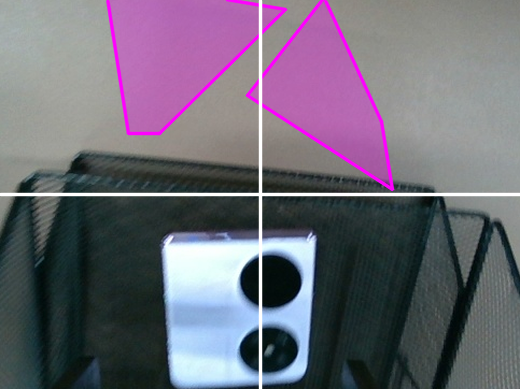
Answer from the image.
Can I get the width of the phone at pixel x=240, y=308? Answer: 0.07 metres
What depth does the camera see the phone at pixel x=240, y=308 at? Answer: 0.21 metres
